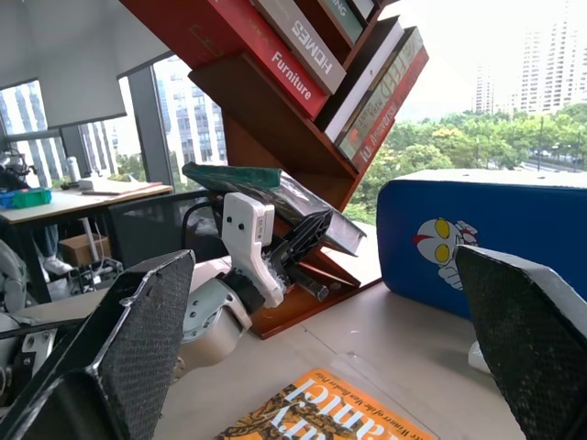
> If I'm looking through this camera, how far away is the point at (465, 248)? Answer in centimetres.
~9.6 centimetres
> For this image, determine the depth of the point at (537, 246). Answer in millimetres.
~370 millimetres
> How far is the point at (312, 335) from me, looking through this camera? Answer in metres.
~0.462 metres
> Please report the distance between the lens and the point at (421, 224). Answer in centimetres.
~46.7 centimetres
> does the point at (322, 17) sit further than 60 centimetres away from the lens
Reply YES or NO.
NO
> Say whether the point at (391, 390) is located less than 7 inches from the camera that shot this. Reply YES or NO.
NO
